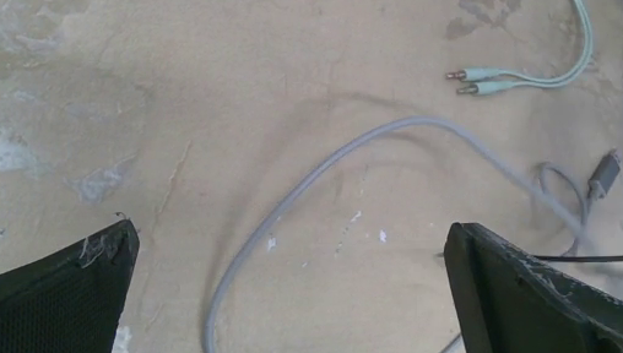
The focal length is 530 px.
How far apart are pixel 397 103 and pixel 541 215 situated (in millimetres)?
151

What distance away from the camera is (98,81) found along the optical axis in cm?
23.2

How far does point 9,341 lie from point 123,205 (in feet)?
0.49

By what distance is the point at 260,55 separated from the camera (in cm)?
27.3

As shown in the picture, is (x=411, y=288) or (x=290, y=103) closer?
(x=290, y=103)

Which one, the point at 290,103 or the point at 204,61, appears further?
the point at 290,103

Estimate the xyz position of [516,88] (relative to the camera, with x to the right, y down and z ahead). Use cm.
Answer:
(15.1, -6.4, 37.8)

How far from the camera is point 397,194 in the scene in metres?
0.32

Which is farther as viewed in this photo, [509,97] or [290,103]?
[509,97]

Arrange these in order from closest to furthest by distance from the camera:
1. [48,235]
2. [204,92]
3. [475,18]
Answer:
[48,235], [204,92], [475,18]

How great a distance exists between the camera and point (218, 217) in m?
0.26

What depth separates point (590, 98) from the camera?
425mm

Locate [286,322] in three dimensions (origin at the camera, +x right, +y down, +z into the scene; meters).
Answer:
(-0.012, 0.074, 0.273)

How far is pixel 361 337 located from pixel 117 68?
18.9cm

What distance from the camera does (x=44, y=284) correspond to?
0.326 ft

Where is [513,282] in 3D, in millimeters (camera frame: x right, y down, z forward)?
(41, 21, 107)

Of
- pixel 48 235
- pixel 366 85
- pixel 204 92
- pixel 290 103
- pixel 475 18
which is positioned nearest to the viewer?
pixel 48 235

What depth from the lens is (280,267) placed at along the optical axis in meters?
0.27

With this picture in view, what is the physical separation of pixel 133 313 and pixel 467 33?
10.66 inches

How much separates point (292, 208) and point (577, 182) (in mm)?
255

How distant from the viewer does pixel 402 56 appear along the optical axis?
32.3cm

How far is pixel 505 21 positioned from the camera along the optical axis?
37.6 centimetres

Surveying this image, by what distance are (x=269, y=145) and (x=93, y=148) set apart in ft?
0.28
